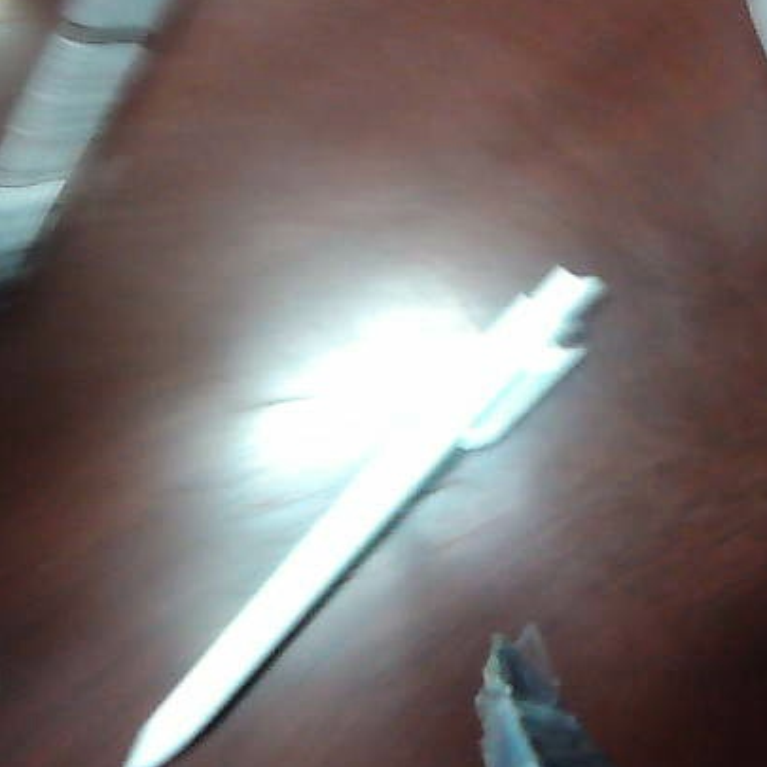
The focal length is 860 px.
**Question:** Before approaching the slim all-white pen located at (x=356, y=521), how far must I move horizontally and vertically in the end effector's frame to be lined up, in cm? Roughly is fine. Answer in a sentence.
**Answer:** It's 2 cm to the right and 6 cm down in the gripper's frame.

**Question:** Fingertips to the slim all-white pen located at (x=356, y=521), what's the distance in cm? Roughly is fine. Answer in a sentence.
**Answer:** The separation between the fingertips and the slim all-white pen located at (x=356, y=521) measures 10 cm.

